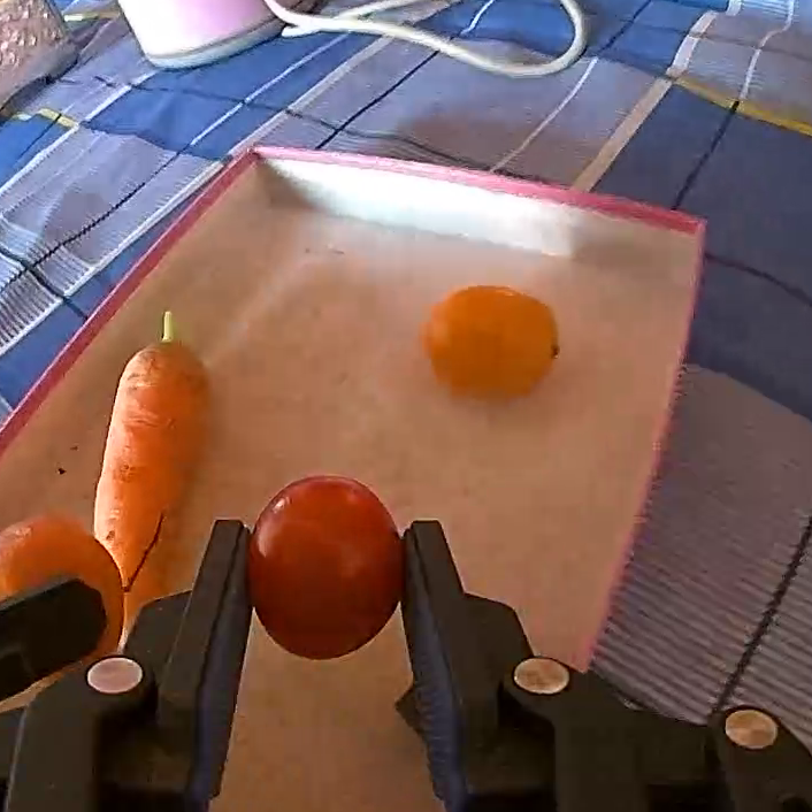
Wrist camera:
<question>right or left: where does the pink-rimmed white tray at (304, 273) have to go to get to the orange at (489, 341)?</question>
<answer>right</answer>
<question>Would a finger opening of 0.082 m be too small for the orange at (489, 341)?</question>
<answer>No.</answer>
